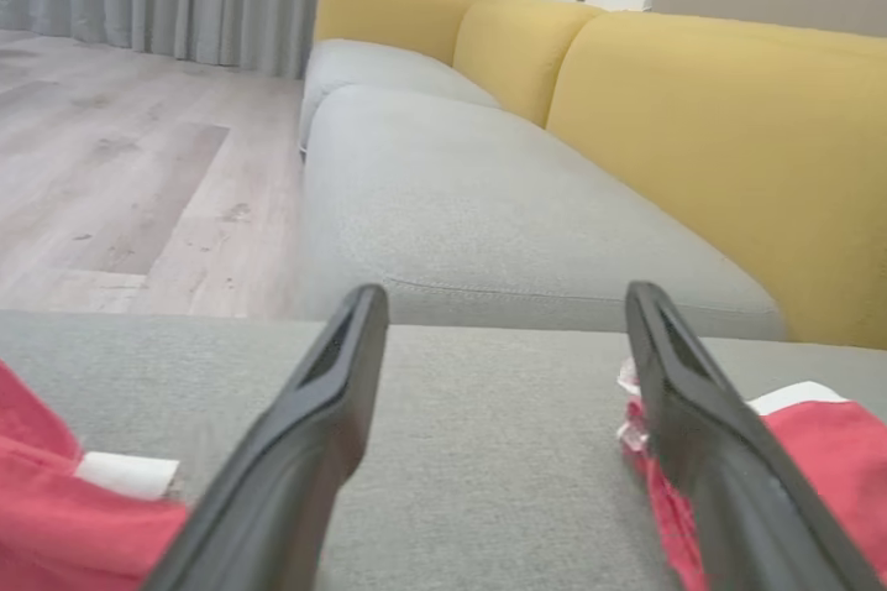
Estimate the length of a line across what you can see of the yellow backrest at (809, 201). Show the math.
Real span: about 40.8 cm
Edge pixels: (787, 319), (842, 35)
Apparent span = sqrt((842 - 787)^2 + (319 - 35)^2) = 289 px
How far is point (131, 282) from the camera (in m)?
1.065
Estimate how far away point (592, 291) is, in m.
0.646
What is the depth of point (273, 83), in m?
3.061
